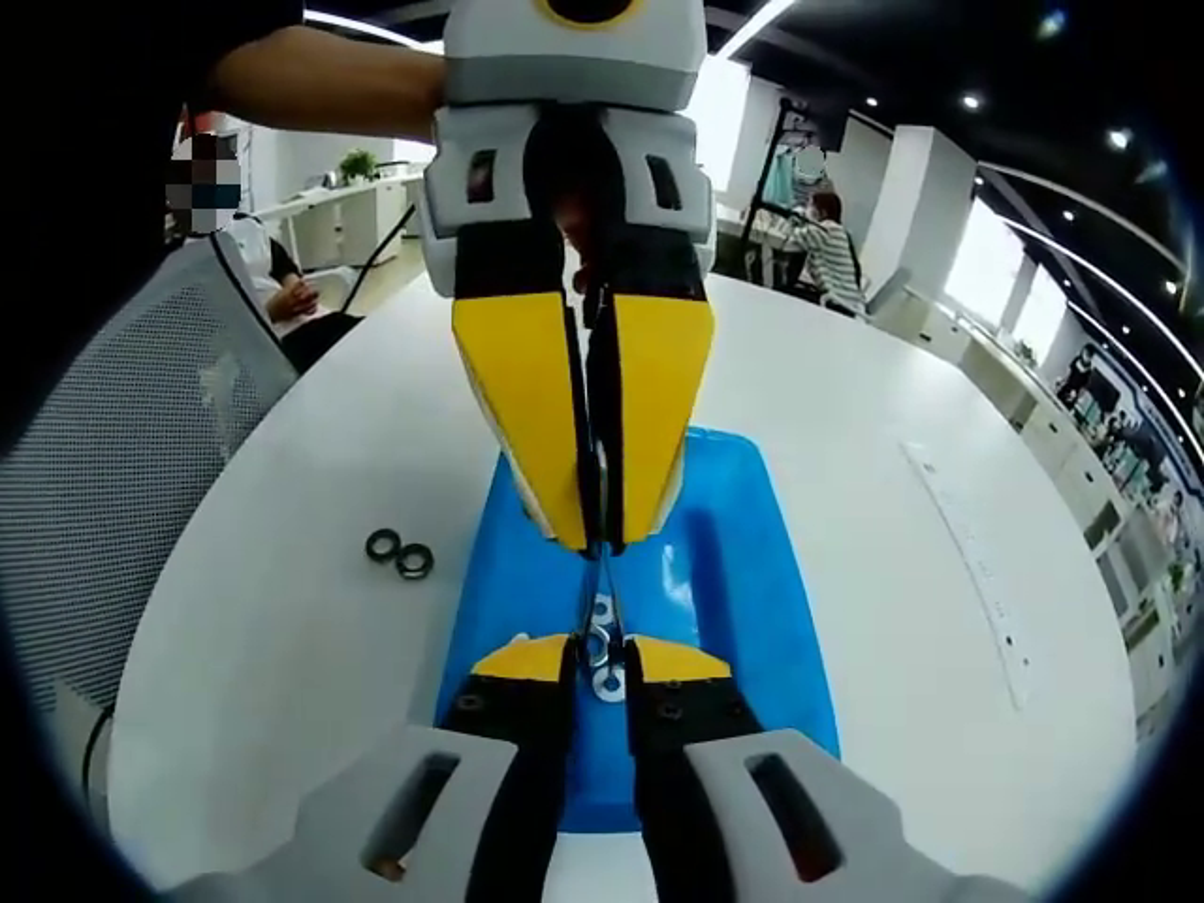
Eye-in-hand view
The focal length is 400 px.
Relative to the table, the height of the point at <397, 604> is zero centimetres.
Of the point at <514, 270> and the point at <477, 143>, the point at <477, 143> is higher.
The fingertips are four centimetres off the table.
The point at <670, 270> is fourteen centimetres above the table.
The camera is sixteen centimetres above the table.
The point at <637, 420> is twelve centimetres above the table.
